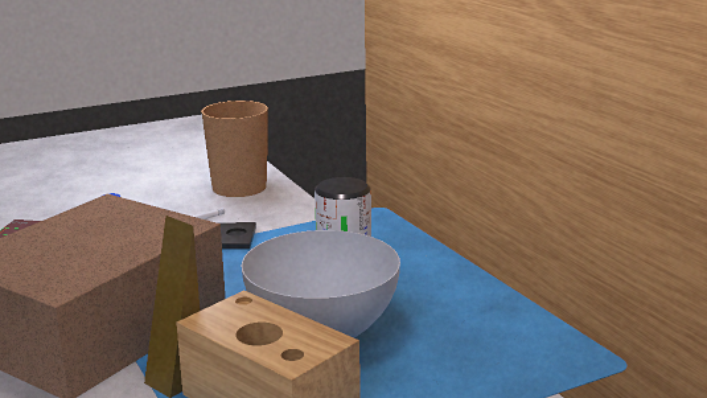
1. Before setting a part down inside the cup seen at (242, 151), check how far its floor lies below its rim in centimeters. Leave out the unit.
11.7
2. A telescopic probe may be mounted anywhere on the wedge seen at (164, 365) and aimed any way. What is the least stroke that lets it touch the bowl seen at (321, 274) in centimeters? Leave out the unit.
6.1
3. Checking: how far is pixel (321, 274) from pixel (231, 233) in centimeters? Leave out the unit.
24.2
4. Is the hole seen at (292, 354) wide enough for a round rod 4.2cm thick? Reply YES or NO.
NO
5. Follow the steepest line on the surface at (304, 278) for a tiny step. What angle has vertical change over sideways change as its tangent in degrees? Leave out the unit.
55
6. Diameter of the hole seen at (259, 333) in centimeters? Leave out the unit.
4.3
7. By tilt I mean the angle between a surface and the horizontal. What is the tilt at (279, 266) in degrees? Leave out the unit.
67
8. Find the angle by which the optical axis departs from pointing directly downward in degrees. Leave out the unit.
69
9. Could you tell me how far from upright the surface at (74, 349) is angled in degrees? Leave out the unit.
0
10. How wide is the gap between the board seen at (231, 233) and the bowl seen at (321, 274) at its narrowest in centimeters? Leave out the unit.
17.6
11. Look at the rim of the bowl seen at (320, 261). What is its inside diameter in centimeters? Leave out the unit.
16.4
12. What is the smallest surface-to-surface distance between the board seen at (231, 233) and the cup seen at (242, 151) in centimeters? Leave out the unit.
11.8
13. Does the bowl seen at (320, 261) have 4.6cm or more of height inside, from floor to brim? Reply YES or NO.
YES
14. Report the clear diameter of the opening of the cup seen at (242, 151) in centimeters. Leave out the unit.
9.5
